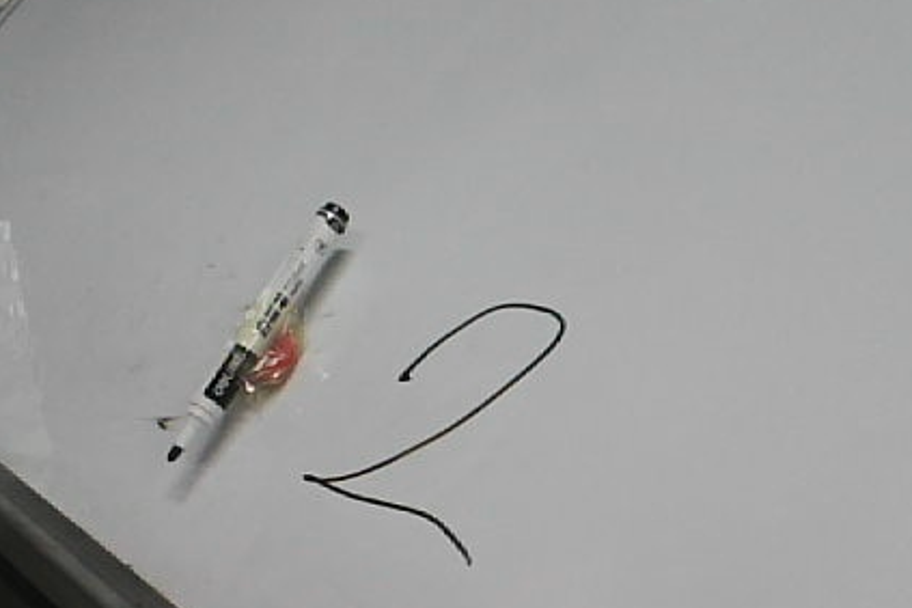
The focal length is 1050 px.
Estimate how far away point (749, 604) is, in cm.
31.3
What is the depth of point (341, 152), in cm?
54.0
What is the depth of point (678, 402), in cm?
36.1
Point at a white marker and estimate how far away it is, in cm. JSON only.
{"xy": [302, 264], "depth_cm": 47.3}
